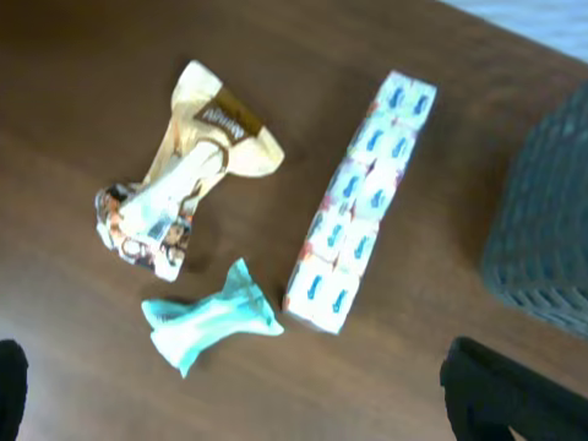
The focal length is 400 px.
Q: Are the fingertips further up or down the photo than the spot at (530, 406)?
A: Up.
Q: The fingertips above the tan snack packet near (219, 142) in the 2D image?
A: No.
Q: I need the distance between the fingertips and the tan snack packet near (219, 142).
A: 34.8 centimetres.
